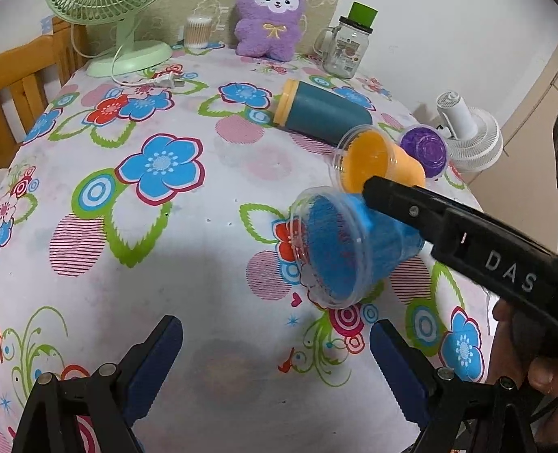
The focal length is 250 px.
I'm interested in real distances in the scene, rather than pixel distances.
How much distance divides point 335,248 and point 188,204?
4.68 inches

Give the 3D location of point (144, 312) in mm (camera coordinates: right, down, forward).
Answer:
(-87, 54, 137)

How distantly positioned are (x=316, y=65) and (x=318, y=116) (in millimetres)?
347

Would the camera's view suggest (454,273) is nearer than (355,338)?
No

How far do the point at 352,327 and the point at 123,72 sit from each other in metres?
0.486

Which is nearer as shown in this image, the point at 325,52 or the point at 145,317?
the point at 145,317

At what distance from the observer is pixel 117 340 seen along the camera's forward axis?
121 millimetres

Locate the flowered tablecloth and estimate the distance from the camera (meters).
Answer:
(175, 242), 0.170 meters

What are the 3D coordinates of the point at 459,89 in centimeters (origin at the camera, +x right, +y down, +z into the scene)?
(70.5, -55.9, 67.9)

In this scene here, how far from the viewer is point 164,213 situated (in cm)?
18.2

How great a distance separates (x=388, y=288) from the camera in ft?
0.638

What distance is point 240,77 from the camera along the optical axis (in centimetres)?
34.9

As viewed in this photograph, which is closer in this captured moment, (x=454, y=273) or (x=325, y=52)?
(x=454, y=273)

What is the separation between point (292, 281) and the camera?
0.177 meters

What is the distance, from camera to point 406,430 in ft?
0.411

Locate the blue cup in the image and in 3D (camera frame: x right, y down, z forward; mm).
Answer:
(337, 246), at (41, 14, 170)

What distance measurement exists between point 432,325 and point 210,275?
0.198 meters

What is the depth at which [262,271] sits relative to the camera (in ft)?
0.576

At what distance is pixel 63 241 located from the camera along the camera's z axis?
0.143 metres
